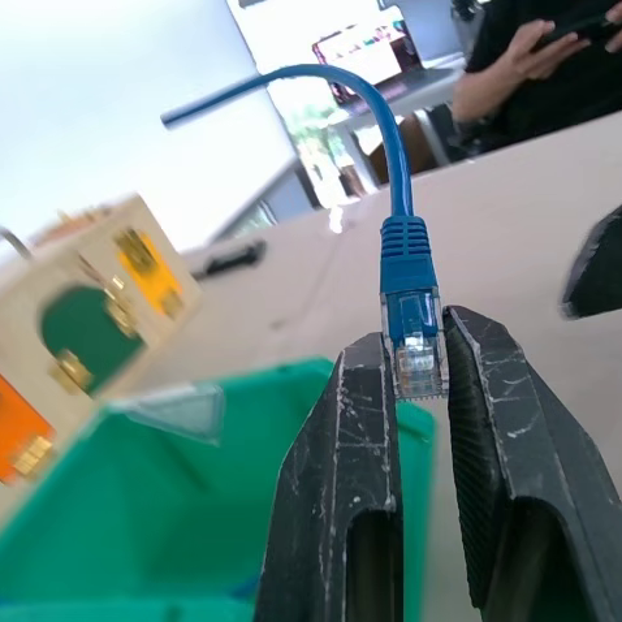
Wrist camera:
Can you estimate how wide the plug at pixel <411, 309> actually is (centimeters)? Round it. 1
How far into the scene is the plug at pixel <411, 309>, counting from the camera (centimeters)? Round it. 9
